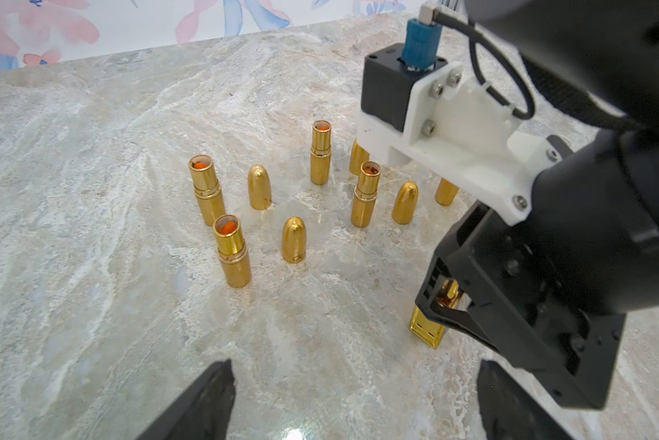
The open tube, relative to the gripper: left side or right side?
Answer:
Left
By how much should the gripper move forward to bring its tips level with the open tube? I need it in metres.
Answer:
0.107 metres
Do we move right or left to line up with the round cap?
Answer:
Left
